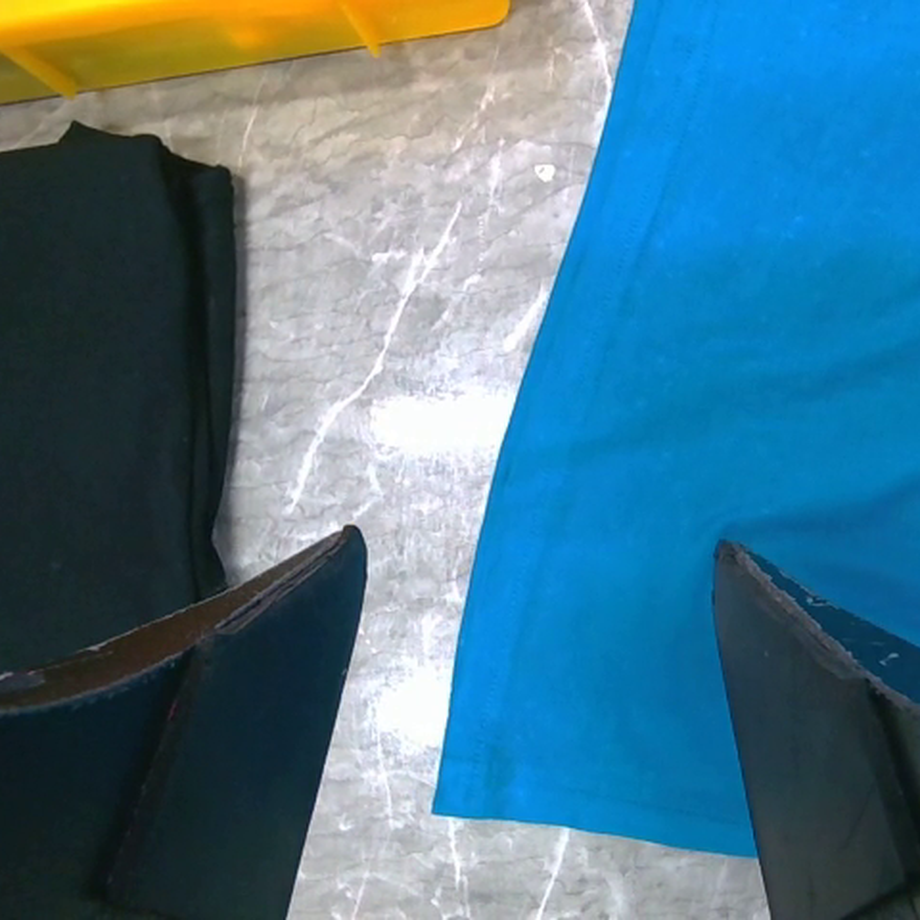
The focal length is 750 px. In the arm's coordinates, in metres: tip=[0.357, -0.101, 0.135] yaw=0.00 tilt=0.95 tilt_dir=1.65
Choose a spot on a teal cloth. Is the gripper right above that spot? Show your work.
Teal cloth: at (861, 336)
Going straight down, the gripper lands at: (585, 538)
Error right in the picture ≈ 0.095 m
Error up in the picture ≈ 0.071 m
Picture right, in the arm's axes = (cos(yaw), sin(yaw)) = (cos(0.00), sin(0.00)) = (1.000, 0.000)
Picture up, in the arm's axes = (-sin(yaw), cos(yaw)) = (0.000, 1.000)
Move = error right × picture right + error up × picture up = 0.095 × (1.000, 0.000) + 0.071 × (0.000, 1.000) = (0.095, 0.071) m
New position = tip + move = (0.357, -0.101) + (0.095, 0.071) = (0.452, -0.030) m
Distance to move = √(0.095² + 0.071²) = 0.119 m
Lined up (within 0.02 m)? 0.119 ≥ 0.02, so no
